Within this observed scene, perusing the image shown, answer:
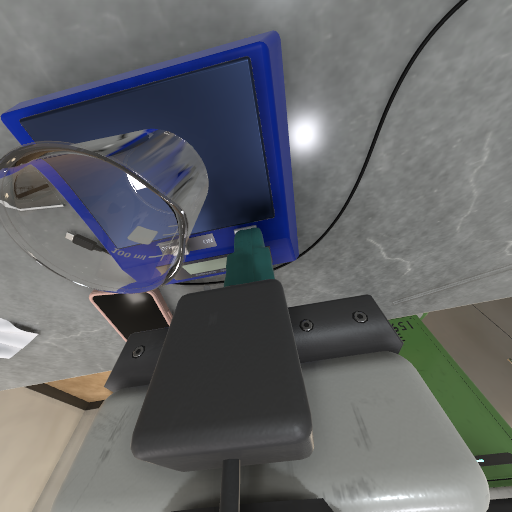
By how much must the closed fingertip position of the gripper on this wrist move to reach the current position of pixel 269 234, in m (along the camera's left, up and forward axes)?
(-0.015, 0.007, -0.002)

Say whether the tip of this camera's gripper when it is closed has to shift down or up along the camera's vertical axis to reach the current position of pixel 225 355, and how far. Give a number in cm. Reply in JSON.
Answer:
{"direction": "down", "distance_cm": 3.1}

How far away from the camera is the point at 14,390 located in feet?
5.96

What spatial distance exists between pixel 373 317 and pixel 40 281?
0.33 meters

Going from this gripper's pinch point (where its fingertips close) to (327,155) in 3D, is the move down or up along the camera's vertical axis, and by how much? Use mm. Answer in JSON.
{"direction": "up", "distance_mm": 73}

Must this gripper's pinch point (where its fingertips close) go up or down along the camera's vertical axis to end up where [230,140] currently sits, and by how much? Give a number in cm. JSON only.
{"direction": "up", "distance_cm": 5.4}

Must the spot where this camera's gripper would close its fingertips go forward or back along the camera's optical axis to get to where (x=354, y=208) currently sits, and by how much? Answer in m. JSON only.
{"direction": "forward", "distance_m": 0.034}

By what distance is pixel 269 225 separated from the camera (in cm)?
15.1

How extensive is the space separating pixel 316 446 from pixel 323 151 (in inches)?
7.01

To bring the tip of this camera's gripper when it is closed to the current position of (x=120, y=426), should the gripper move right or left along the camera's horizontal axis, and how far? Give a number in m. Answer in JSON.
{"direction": "left", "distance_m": 0.033}

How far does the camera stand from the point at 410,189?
7.20 inches

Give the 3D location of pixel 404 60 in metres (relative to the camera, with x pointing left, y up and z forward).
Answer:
(-0.098, 0.130, 0.130)

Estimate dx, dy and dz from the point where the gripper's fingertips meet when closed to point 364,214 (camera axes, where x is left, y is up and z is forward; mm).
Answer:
(-113, 32, 38)

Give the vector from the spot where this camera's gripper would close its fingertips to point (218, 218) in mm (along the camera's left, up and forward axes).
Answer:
(22, 16, -21)

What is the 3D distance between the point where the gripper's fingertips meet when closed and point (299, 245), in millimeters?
77

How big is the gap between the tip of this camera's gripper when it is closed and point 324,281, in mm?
138

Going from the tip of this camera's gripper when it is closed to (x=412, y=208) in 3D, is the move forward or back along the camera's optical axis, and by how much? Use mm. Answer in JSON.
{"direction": "forward", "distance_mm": 37}

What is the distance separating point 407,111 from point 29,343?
1.786ft

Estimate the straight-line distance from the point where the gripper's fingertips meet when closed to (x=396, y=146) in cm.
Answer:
14.4

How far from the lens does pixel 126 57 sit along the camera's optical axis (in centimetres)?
12.2
